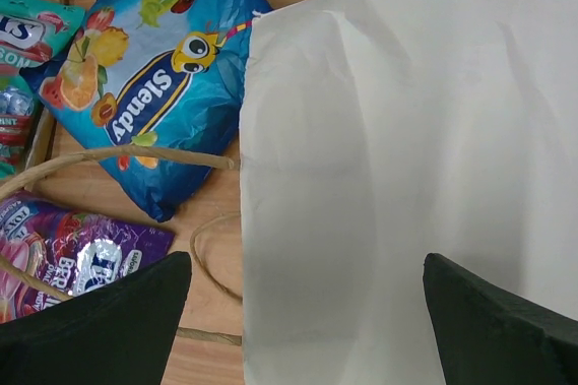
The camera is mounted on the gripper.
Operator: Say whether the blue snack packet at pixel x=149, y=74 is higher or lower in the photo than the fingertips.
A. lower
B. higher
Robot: B.
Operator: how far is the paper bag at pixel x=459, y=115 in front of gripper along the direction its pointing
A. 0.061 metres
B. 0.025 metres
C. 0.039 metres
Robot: A.
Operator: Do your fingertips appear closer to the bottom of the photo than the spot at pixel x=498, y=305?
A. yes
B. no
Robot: B.
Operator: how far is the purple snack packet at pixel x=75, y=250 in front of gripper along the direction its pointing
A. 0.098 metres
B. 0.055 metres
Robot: A.
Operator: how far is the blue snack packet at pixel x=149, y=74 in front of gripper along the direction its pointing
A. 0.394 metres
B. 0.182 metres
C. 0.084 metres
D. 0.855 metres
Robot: B.
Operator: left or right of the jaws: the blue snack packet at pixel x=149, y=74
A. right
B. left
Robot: B.
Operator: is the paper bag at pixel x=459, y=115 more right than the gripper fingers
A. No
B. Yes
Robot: B.
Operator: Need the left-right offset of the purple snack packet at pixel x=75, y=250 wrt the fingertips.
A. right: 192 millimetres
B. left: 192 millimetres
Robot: B.
